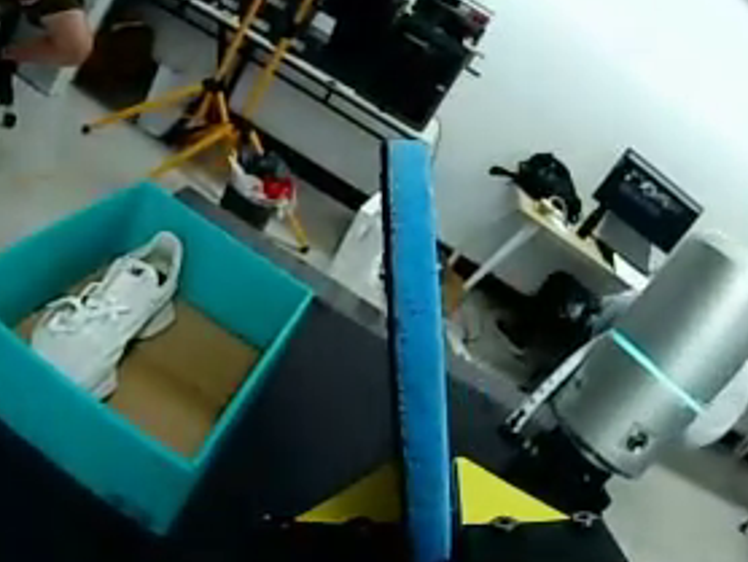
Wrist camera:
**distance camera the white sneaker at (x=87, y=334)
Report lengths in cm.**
52.8

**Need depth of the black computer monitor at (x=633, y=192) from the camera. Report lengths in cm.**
303.7

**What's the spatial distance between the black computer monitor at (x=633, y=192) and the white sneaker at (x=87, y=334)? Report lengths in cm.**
293.7

